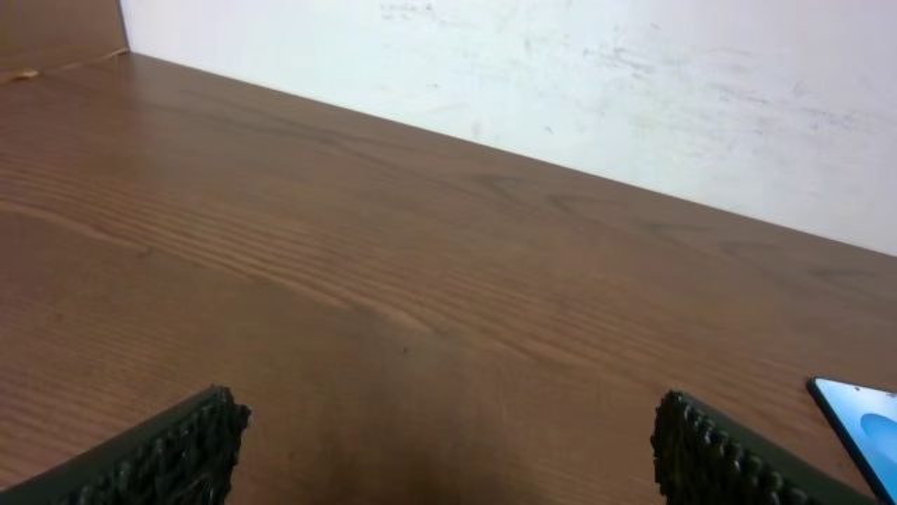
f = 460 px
Relative to the gripper, how far over to the left or right is the phone? About 11.9 inches right, I think.
distance camera the phone About 13.2 inches from the camera.
